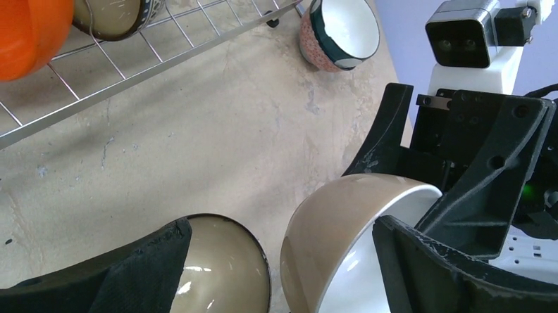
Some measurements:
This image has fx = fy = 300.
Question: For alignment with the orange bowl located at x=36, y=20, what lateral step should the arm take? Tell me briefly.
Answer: 5 inches left, approximately.

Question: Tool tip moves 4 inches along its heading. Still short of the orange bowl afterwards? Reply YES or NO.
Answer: NO

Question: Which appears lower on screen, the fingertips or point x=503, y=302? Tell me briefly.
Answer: Point x=503, y=302 is lower in the picture.

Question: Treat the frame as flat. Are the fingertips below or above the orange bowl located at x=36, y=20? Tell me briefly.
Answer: The fingertips appear below the orange bowl located at x=36, y=20 in the frame.

